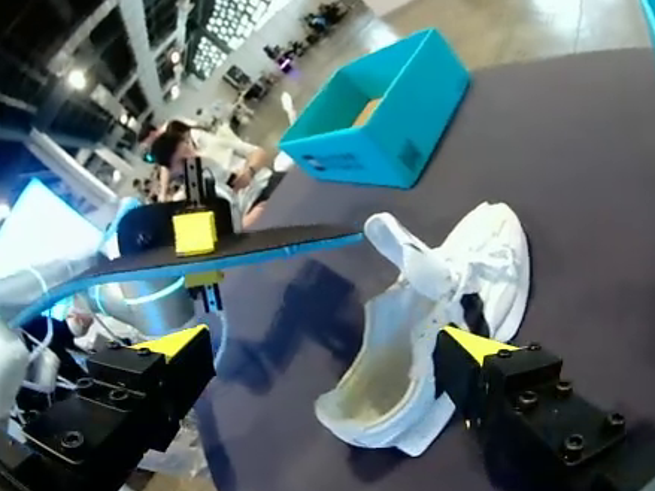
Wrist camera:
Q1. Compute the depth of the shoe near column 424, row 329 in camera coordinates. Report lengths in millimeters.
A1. 238 mm

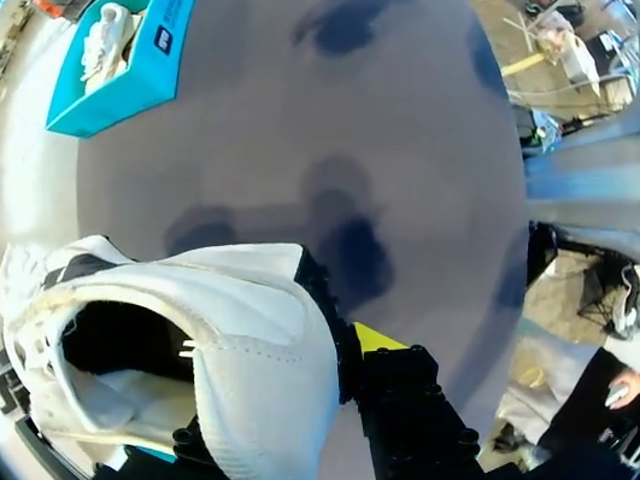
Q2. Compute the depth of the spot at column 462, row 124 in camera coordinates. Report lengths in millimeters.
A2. 355 mm

